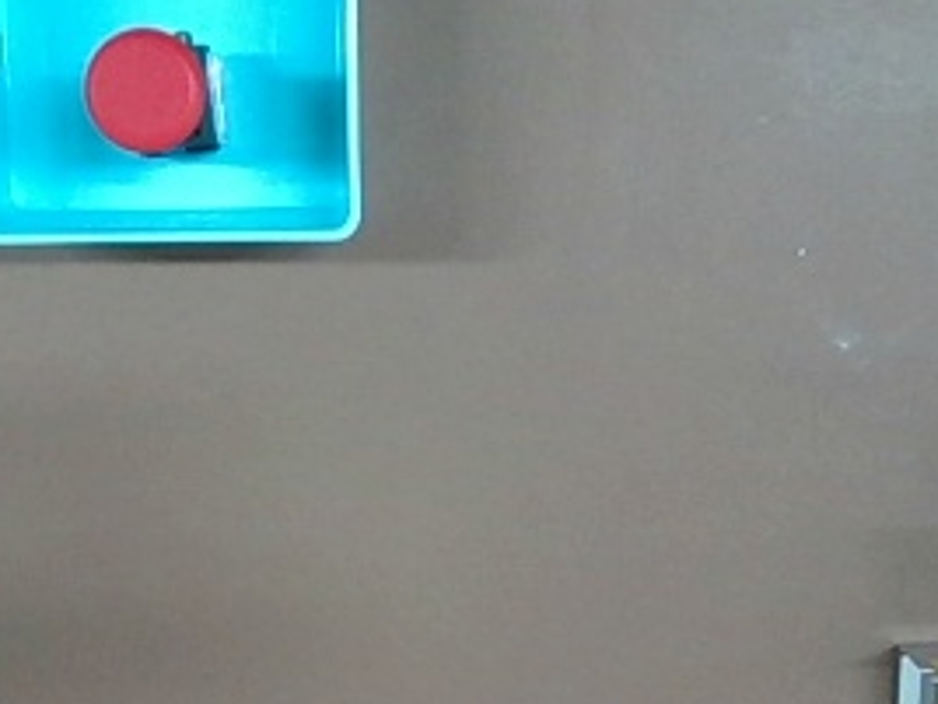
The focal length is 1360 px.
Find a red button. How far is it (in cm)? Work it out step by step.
Pixel: (145, 78)
Opposite edges: (85, 91), (208, 91)
Size in pixels = 208 − 85 = 123 px
True size ≈ 3.9 cm
Depth = focal length × true size ÷ size in pixels = 1360 × 3.9 ÷ 123 = 43.1 cm
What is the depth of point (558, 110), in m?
0.501
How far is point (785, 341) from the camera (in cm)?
51.6
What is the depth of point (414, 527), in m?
0.538
